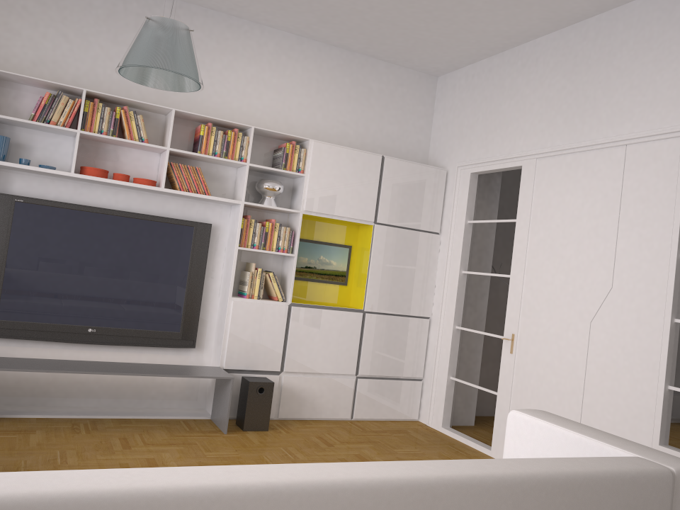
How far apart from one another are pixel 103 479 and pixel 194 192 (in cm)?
405

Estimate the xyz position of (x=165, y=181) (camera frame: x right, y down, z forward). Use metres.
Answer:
(-1.47, -0.62, 5.30)

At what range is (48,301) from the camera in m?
4.87

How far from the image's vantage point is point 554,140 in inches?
194

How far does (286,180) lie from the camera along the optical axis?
18.9 ft

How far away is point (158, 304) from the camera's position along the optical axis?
523cm

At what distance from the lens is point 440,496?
5.28 ft

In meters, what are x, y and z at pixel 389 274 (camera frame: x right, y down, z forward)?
(0.46, 0.18, 5.93)

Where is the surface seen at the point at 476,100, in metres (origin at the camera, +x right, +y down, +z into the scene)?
(1.29, -1.46, 5.91)

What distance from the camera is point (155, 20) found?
129 inches

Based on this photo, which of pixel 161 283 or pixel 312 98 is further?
pixel 312 98

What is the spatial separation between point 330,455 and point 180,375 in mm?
1259

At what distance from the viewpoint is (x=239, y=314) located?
531 centimetres

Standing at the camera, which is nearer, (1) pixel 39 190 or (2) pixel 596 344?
(2) pixel 596 344

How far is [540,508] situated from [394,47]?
4.90 metres

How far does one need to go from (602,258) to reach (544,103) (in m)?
1.45

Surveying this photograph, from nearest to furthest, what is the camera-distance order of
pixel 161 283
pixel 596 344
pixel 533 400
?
pixel 596 344 → pixel 533 400 → pixel 161 283

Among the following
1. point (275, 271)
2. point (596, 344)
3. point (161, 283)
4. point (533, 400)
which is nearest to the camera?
point (596, 344)

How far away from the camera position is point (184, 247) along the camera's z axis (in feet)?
17.4

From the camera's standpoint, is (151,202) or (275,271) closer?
(151,202)

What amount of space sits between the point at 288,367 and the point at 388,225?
1.61 m

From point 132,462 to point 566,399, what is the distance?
299cm

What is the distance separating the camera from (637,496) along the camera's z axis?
1.93 metres
